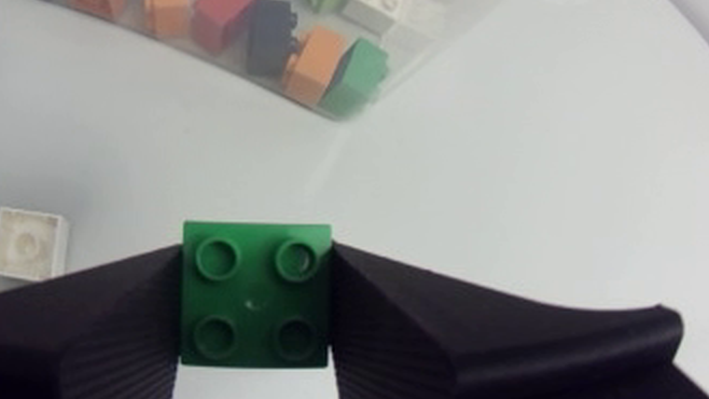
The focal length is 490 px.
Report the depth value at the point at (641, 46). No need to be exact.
41 cm
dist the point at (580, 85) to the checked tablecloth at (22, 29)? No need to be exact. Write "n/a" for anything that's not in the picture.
n/a
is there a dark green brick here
Yes
